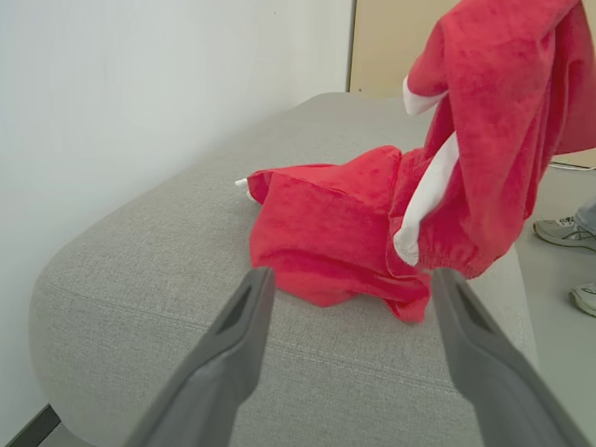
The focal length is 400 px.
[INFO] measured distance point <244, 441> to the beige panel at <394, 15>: 154.8 cm
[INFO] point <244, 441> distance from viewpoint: 38.2 cm
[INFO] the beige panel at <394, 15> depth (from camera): 148.1 cm
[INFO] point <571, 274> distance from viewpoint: 95.1 cm
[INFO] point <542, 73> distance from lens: 17.0 cm
